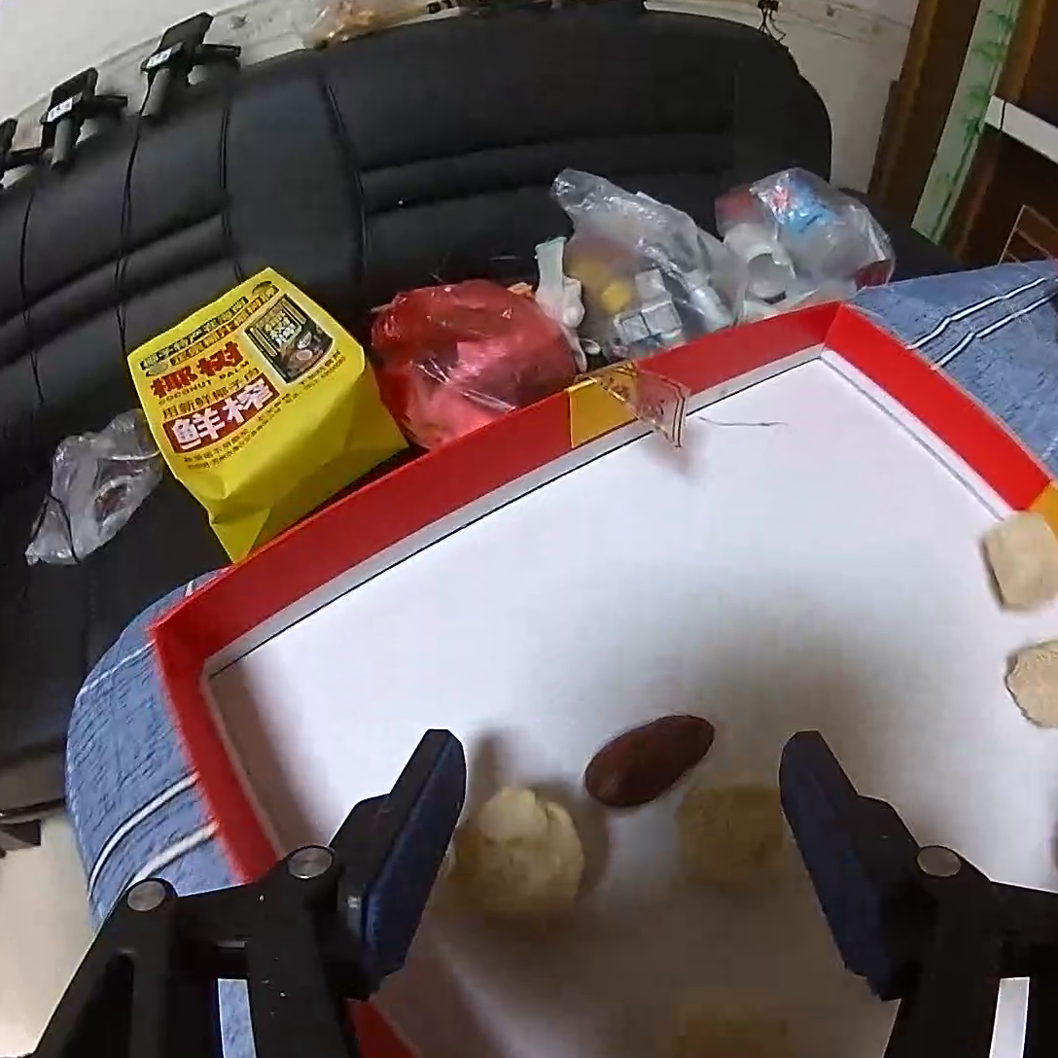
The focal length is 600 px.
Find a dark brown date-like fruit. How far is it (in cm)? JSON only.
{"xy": [651, 758], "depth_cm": 12.7}
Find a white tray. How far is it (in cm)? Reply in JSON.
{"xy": [804, 504], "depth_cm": 18.5}
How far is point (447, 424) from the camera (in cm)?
57.1
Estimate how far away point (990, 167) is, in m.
0.727
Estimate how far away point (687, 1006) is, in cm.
10.8
